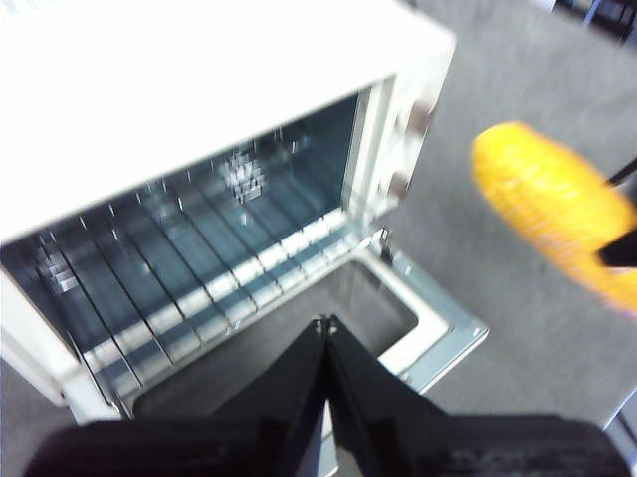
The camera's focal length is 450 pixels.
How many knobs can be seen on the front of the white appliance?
Two knobs
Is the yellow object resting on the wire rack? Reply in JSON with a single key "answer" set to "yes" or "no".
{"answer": "no"}
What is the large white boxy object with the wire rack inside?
It is a toaster oven.
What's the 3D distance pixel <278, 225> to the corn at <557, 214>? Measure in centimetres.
29.0
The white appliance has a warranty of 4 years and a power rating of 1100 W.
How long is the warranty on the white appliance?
The warranty on the white appliance is 4 years.
